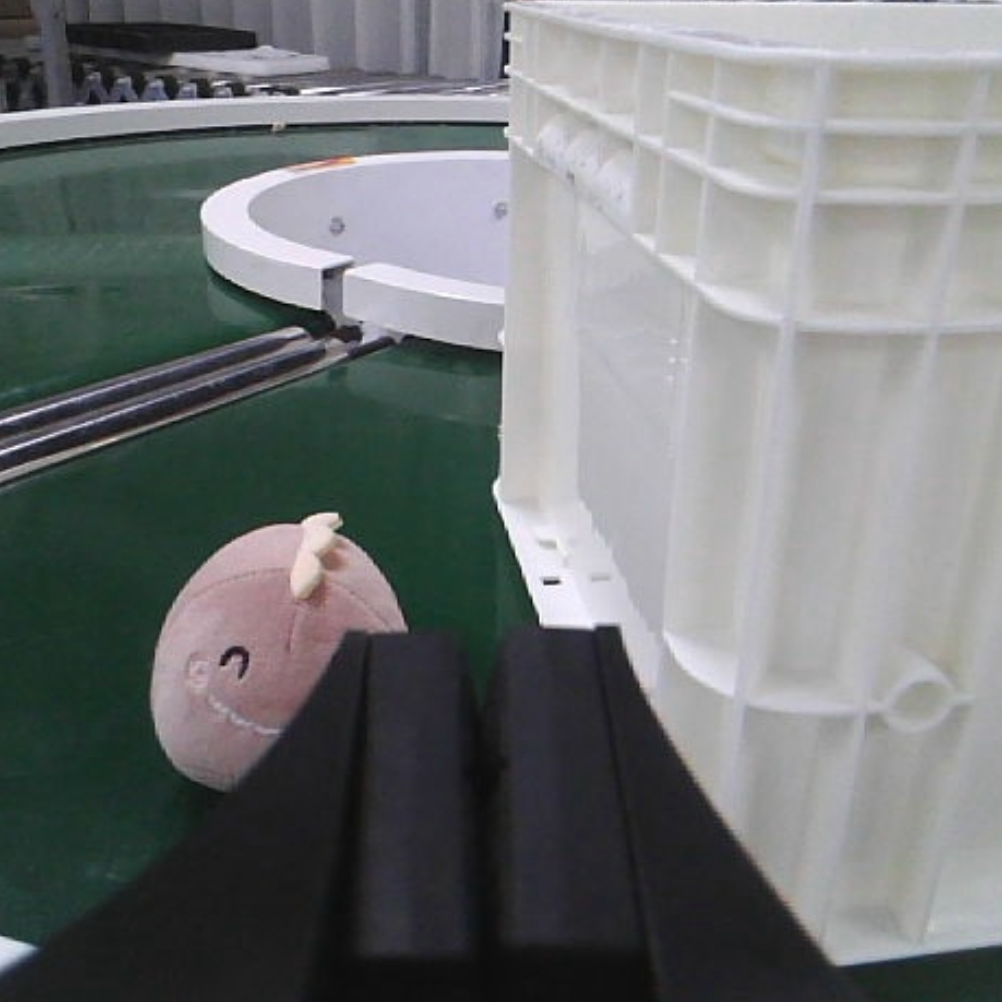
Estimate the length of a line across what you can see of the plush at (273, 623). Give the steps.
Actual size: about 7.9 cm
Endpoints: (155, 731), (358, 548)
Size in the image = sqrt((358 - 155)^2 + (731 - 548)^2) = 273 px
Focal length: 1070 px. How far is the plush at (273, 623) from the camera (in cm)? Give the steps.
Distance from the camera = focal length * actual size / size in the image = 1070 * 7.9 / 273 = 31.0 cm
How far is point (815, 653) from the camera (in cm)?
24.7
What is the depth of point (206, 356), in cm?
69.4
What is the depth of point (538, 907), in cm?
7.6
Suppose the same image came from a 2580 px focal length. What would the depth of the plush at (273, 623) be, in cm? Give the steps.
Distance from the camera = focal length * actual size / size in the image = 2580 * 7.9 / 273 = 74.7 cm
